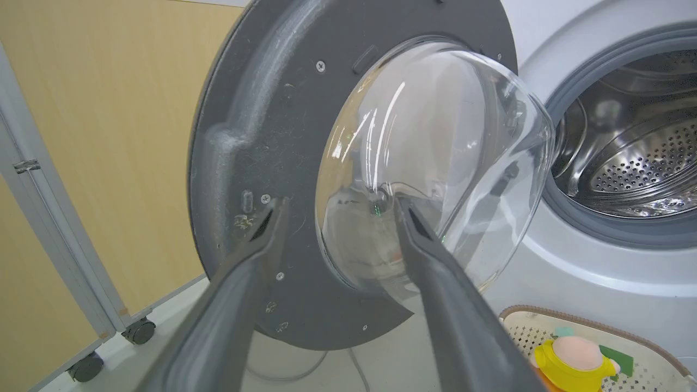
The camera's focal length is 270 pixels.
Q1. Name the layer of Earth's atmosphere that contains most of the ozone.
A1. The stratosphere

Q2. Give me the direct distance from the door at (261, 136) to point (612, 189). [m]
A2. They're about 0.932 meters apart.

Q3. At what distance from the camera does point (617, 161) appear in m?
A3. I'd estimate 0.666 meters.

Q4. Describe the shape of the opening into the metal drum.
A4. The opening into the drum is round.

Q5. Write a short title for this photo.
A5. Robot Gripper at an Open Washing Machine

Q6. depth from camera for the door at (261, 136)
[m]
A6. Around 0.189 meters.

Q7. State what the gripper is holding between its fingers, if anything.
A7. Nothing; the fingers are apart

